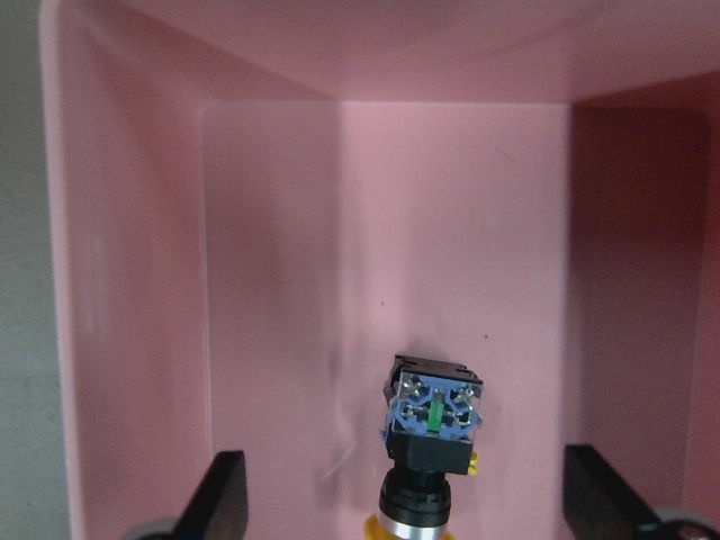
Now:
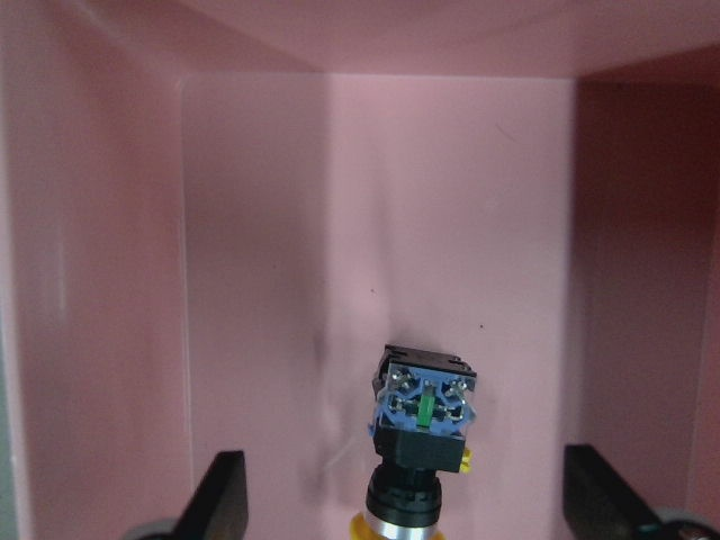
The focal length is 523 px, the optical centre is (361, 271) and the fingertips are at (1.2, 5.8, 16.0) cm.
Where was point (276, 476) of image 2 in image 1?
[292, 480]
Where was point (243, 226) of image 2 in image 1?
[260, 244]
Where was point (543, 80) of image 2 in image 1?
[541, 105]
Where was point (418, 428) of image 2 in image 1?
[429, 433]
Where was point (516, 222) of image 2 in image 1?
[518, 237]
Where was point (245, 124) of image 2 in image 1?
[262, 149]
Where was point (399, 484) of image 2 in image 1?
[411, 486]
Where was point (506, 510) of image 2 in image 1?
[512, 510]
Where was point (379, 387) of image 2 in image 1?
[391, 395]
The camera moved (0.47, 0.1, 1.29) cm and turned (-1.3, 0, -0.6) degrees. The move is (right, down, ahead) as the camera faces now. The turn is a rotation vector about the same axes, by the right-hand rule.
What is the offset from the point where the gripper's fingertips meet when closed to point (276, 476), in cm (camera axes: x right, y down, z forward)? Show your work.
Match in image 1: (292, 480)
Lens distortion: small, but there's too little parallax to triangulate reliably
Estimated depth ≈ 21.9 cm
Right of the camera = (x - centre x) × depth / focal length = (276 - 361) × 21.9 / 523 = -3.6 cm
Down from the camera = (y - centre y) × depth / focal length = (476 - 271) × 21.9 / 523 = 8.6 cm
Offset = (right, down, depth) - fingertips = (-3.6, 8.6, 21.9) - (1.2, 5.8, 16.0) = (-4.8, 2.8, 5.9) cm
Is that point where the fingertips would close? no
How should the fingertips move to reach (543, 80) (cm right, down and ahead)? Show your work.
Match in image 1: (541, 105)
Lens distortion: small
With the camera's turn undone = (541, 105) rotated by (1.3, 0, 0.6) degrees = (544, 94)
Shift in y = 94 - 80 = 14 px
Pixels from centre = 94 - 271 = -177 px
Depth = (focal length × move down - pixels from centre × move ahead) / shift = (523 × 0.1 - (-177) × 1.29) / 14 = (52.3 - (-228.33)) / 14 = 280.63 / 14 = 20.0 cm
Right of the camera = (x - centre x) × depth / focal length = (543 - 361) × 20.0 / 523 = 7.0 cm
Down from the camera = (y - centre y) × depth / focal length = (80 - 271) × 20.0 / 523 = -7.3 cm
Offset = (right, down, depth) - fingertips = (7.0, -7.3, 20.0) - (1.2, 5.8, 16.0) = (5.8, -13.1, 4.0) cm
Is that point where the fingertips would close? no
